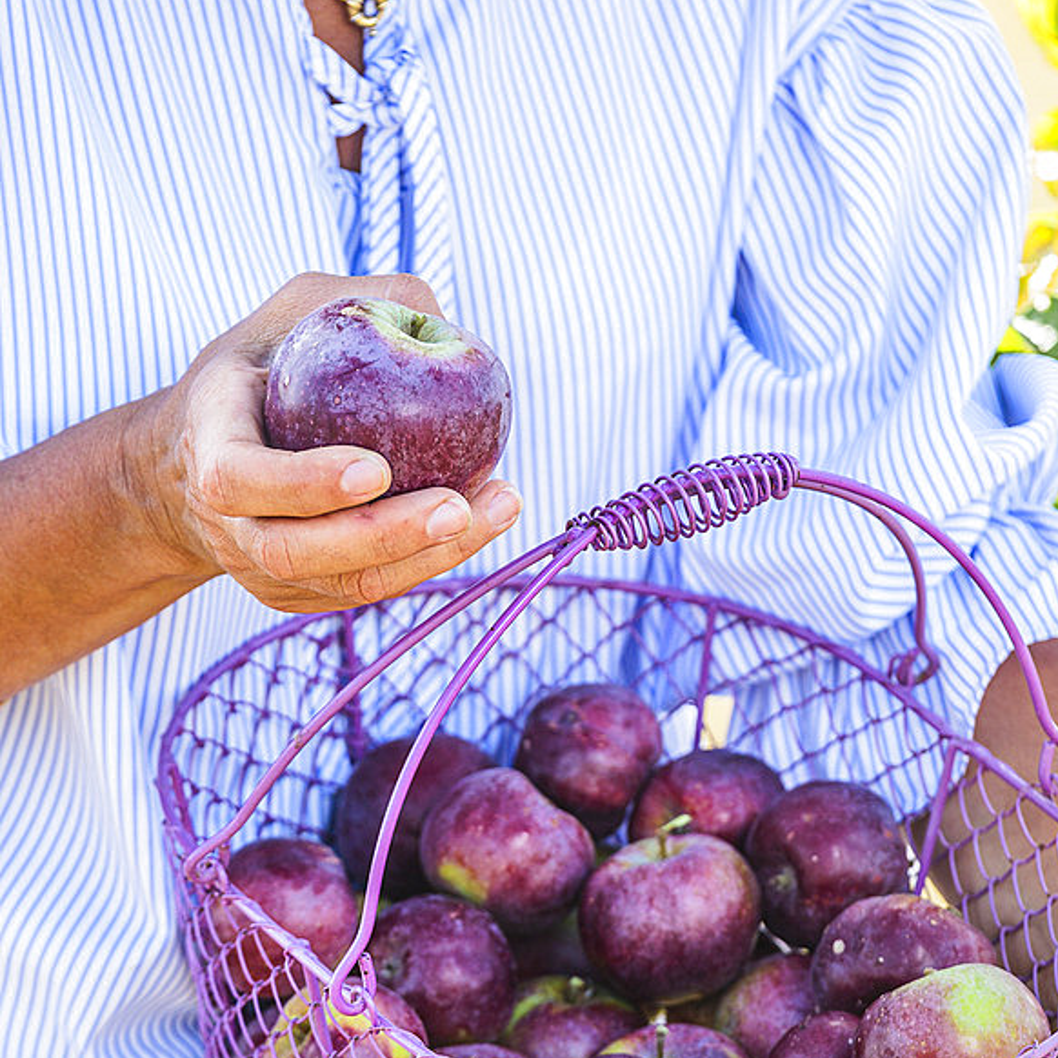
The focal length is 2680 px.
Operator: How wide does the apple @ column 391, row 393 measure? Tell me briefly.
Robot: Looks like 72 mm.
Operator: What is the depth value of the basket handle? Tell me briefly.
Robot: Maybe 824 mm.
Operator: Kindly provide the distance between the apple @ column 391, row 393 and the basket handle @ column 777, row 482. Tell me briefly.
Robot: roughly 126 mm
